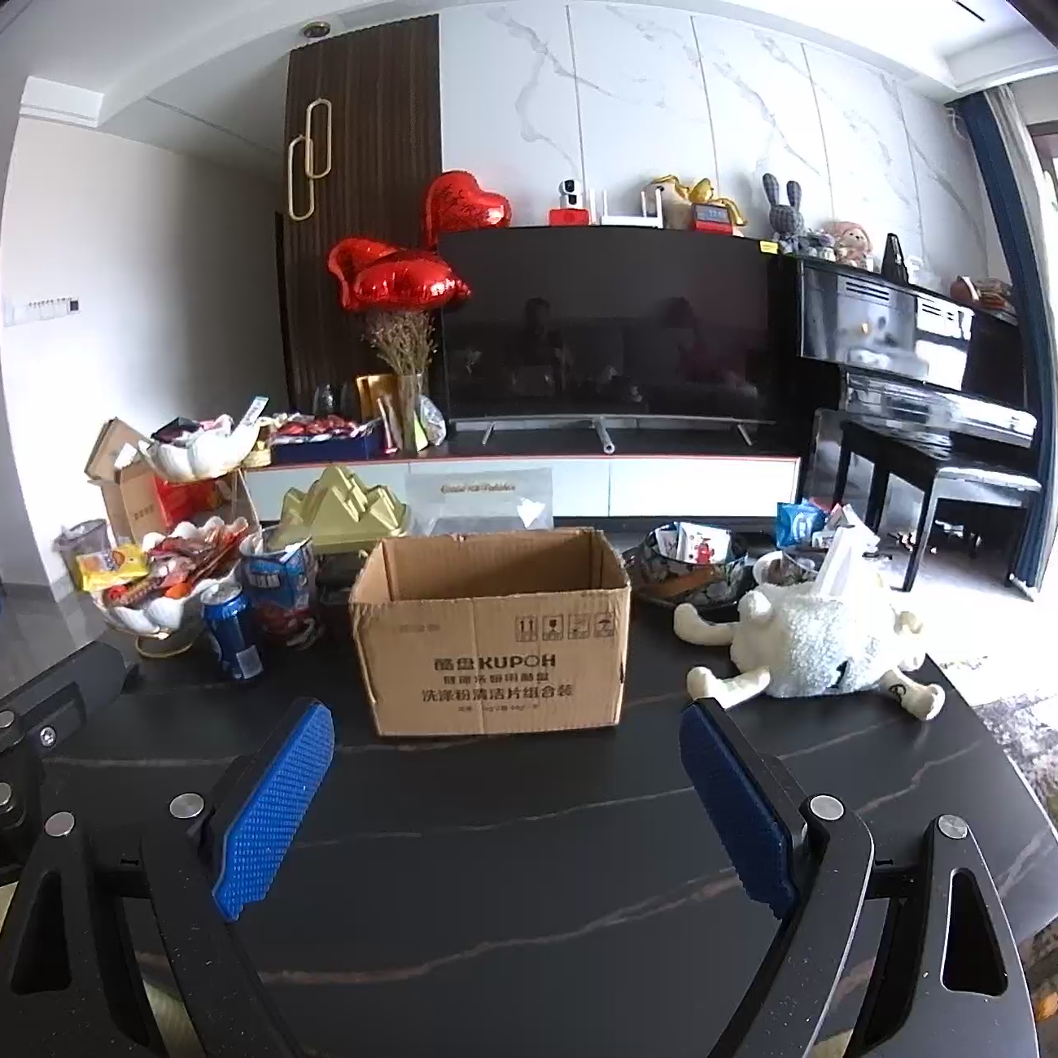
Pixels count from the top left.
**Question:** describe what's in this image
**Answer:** A two-jaw gripper is held over a black veined table with an open box, snacks, a drink can and a white plush tissue holder, with a TV, balloons and a piano in the background.

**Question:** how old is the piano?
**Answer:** Can't tell from the photo.

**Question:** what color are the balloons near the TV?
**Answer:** The balloons are shiny red.

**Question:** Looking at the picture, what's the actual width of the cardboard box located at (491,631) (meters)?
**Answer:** About 0.227 m.

